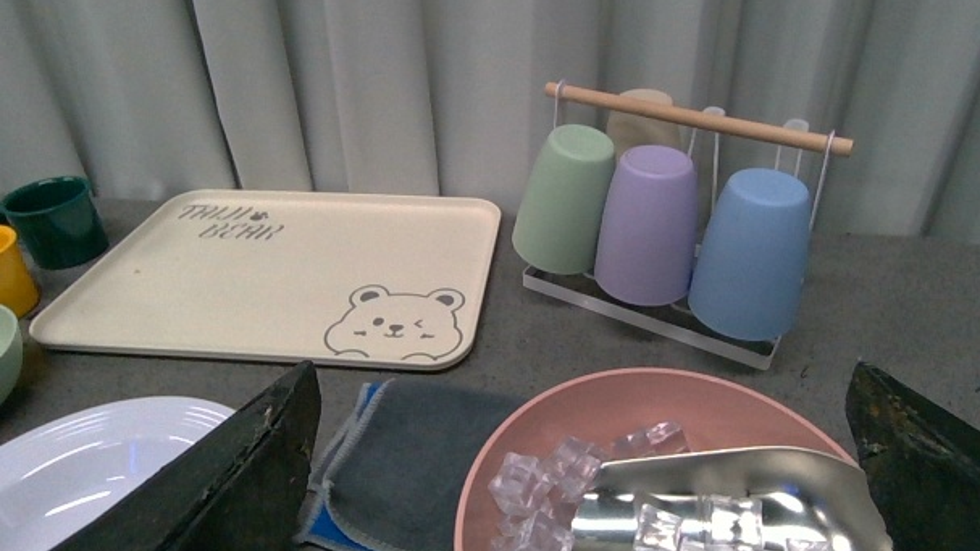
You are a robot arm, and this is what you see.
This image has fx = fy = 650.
How far must I translate sideways so my jaws align with the plate at (73, 467) in m?

0.293 metres to the left

How much up or down, in gripper terms, separates the jaws' aim from the plate at (73, 467) in m?

0.263 metres down

